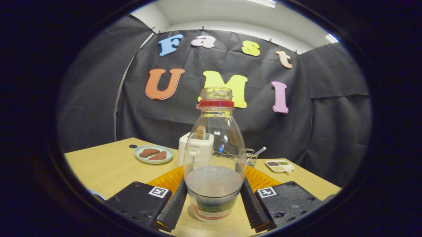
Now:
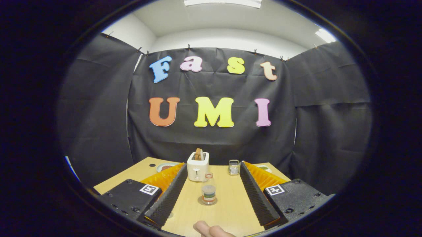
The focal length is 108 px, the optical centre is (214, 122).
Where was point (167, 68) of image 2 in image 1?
[177, 44]
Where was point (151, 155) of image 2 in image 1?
[137, 136]
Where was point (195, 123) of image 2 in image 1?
[200, 99]
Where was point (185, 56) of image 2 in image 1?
[198, 35]
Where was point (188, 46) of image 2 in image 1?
[202, 28]
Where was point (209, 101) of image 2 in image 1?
[219, 76]
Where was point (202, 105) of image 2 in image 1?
[211, 79]
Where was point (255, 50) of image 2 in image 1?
[270, 40]
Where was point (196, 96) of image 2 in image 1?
[204, 70]
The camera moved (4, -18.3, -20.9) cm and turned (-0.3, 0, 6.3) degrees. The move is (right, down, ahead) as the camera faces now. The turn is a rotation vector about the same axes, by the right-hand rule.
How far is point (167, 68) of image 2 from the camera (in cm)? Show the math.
Match in image 1: (177, 44)
Lens distortion: too large to triangulate
Depth ≈ 93.5 cm
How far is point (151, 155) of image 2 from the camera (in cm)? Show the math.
Match in image 1: (137, 136)
Lens distortion: too large to triangulate
Depth ≈ 92.6 cm
